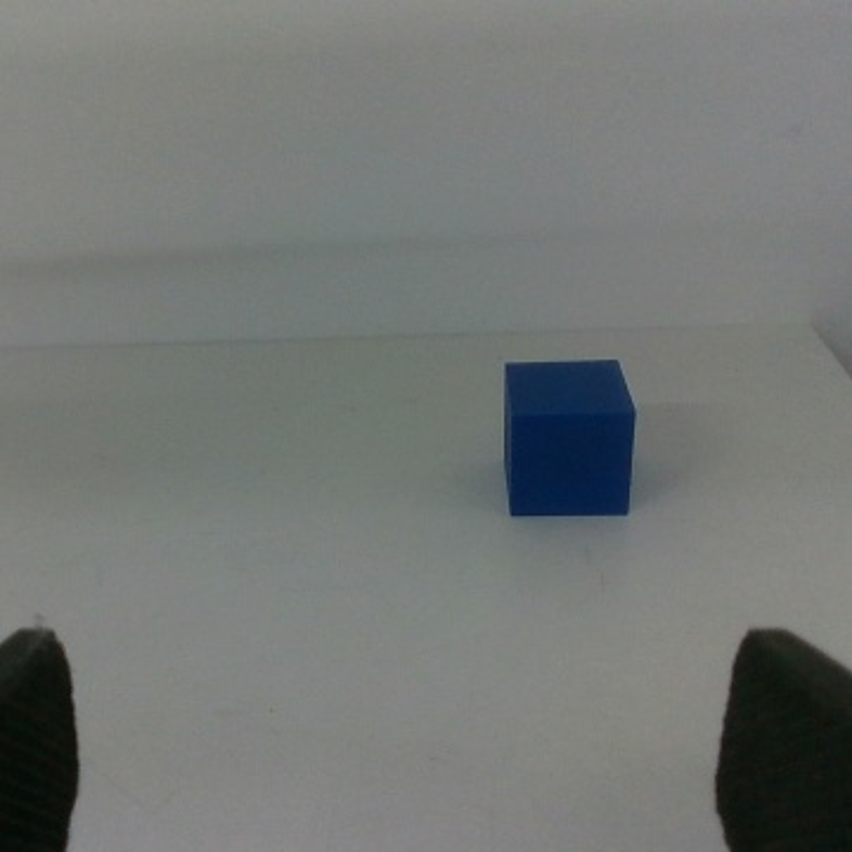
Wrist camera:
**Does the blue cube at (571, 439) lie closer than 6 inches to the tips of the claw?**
no

